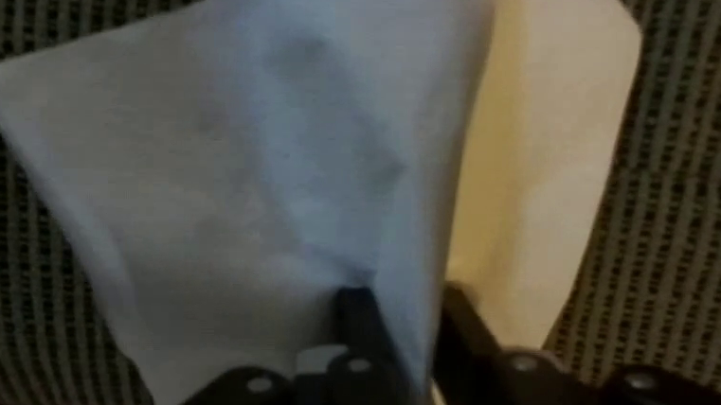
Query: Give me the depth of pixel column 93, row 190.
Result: about 15.6 cm
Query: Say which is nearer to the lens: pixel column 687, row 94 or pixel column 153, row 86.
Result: pixel column 153, row 86
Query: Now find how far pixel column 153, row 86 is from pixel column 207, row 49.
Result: about 1.5 cm
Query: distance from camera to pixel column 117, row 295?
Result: about 16.3 cm
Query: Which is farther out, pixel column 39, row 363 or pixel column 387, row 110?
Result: pixel column 39, row 363
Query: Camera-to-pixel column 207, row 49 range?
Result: about 15.3 cm
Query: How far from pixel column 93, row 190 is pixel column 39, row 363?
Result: about 6.0 cm
